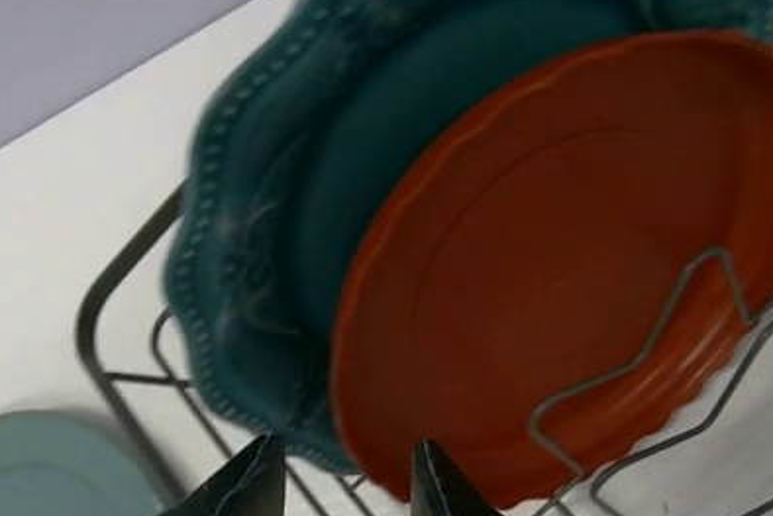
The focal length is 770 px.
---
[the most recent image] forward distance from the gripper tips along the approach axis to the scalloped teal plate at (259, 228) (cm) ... 7.2
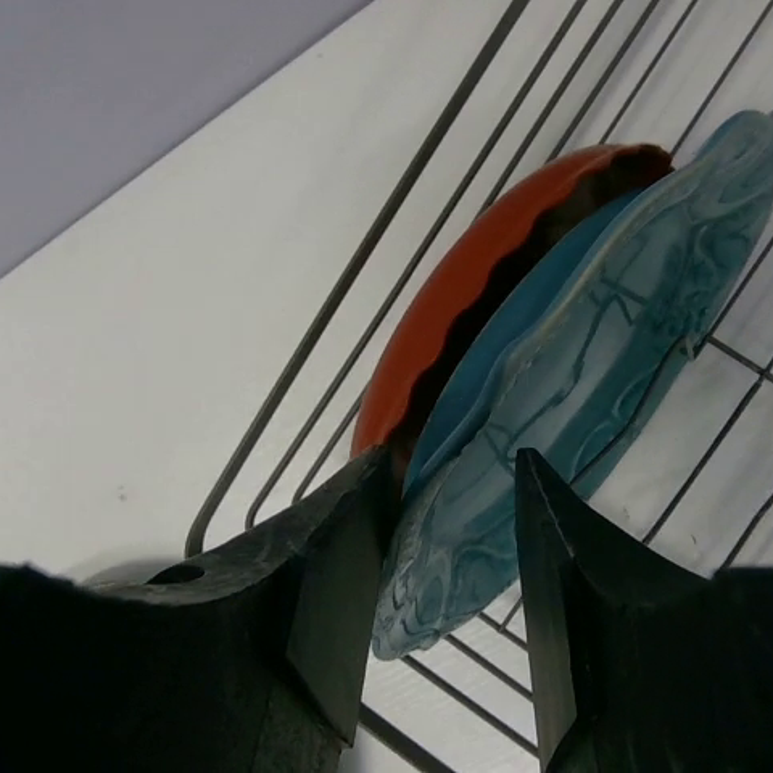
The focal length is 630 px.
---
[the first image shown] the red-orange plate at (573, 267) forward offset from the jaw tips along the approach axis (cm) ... 9.7
